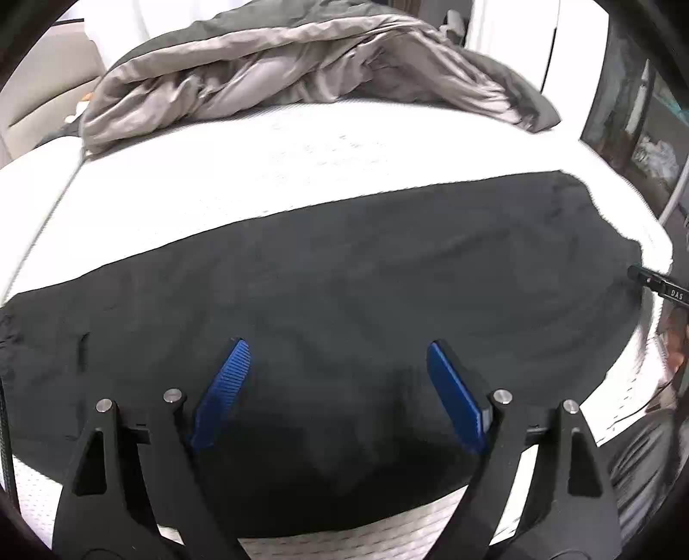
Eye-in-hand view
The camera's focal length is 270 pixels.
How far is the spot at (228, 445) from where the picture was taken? 12.6 centimetres
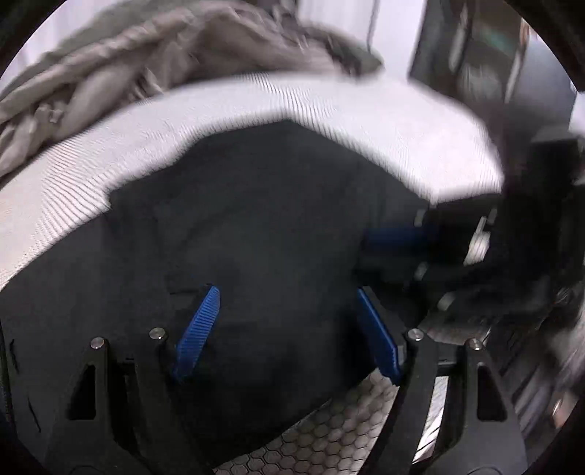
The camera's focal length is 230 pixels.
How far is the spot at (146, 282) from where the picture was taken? 14.3 centimetres
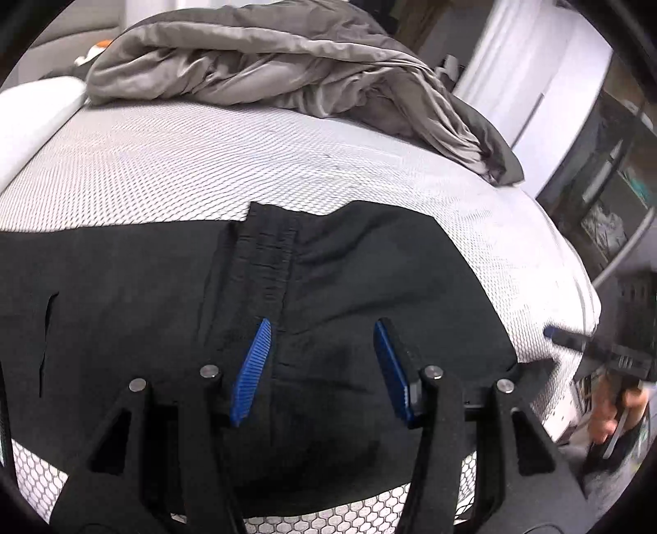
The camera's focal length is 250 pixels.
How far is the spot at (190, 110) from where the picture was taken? 39.0 centimetres
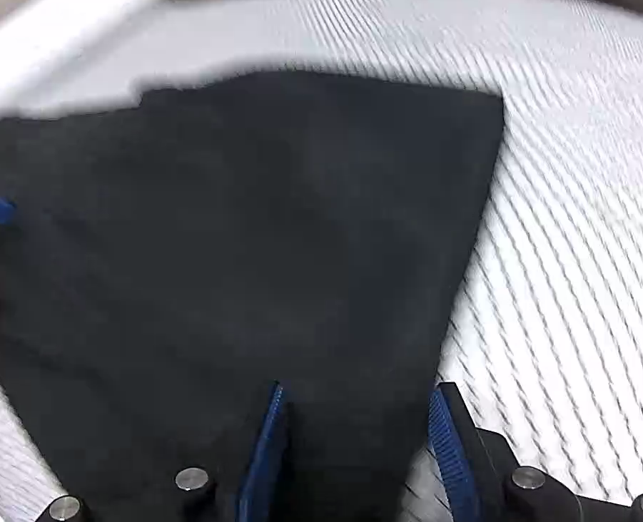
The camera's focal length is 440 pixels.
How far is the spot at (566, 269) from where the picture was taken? 16.4 centimetres
